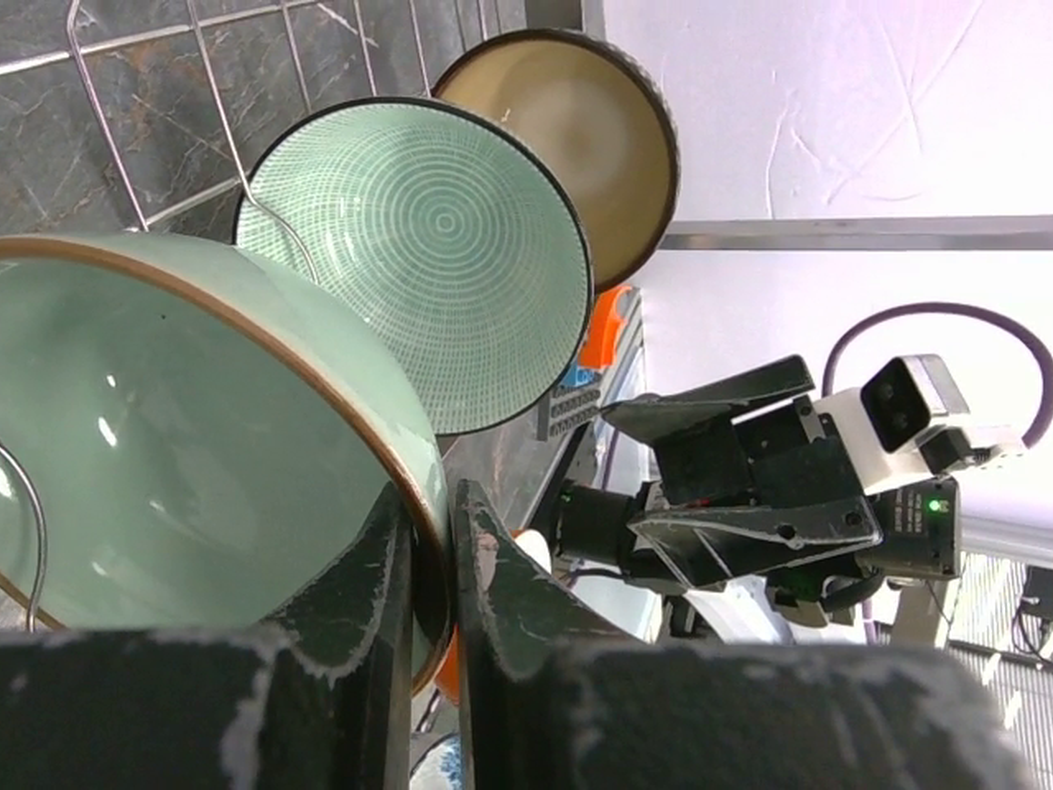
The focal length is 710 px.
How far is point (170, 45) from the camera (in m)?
0.233
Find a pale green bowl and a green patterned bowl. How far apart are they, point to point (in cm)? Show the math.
Pale green bowl: pixel (198, 402), depth ≈ 17.4 cm
Green patterned bowl: pixel (425, 209), depth ≈ 21.3 cm
Offset in the image plane ≈ 7.9 cm
Depth offset = 21.3 − 17.4 = 3.9 cm
Straight-line distance = √(offset in the image plane² + depth offset²) = √(7.9² + 3.9²) = 8.8 cm
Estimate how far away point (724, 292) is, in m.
0.761
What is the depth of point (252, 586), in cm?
18.0
